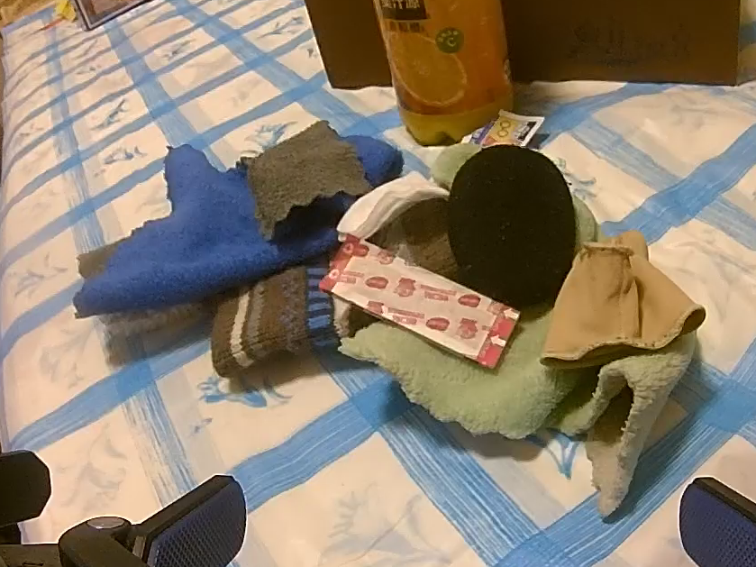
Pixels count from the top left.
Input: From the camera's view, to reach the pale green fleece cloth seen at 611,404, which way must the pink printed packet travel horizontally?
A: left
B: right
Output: B: right
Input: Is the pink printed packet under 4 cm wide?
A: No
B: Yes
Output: B: Yes
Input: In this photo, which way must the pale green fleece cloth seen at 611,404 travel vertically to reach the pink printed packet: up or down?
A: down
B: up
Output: B: up
